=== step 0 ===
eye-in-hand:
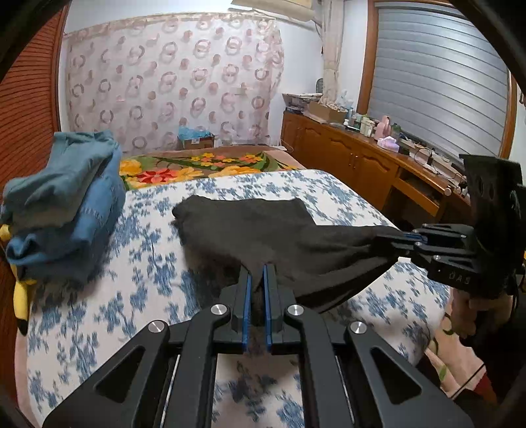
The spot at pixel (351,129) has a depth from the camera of 1546 mm.
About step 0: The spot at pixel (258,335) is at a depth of 179 mm.
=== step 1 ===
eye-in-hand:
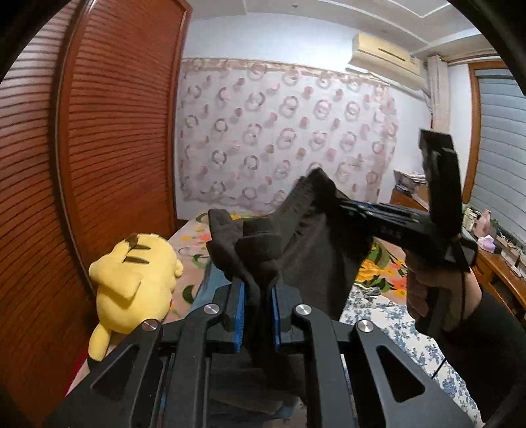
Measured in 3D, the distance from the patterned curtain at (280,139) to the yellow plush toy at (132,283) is 1737 mm.
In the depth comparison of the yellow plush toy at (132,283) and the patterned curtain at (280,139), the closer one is the yellow plush toy.
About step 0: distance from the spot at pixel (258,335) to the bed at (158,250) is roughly 173 mm
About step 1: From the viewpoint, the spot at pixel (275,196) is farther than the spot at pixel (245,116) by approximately 274 mm.
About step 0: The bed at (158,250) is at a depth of 255 mm.
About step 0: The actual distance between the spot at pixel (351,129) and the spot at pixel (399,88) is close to 648 mm.
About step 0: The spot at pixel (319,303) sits 139 mm from the camera.
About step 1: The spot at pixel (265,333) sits 96 mm from the camera.
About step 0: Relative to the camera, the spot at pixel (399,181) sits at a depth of 1066 mm.
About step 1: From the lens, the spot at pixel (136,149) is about 685 mm away.
